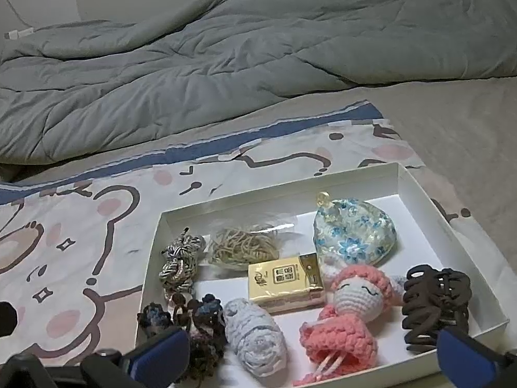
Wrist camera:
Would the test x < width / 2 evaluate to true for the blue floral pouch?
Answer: no
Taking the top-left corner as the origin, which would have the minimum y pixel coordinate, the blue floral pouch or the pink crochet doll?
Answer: the blue floral pouch
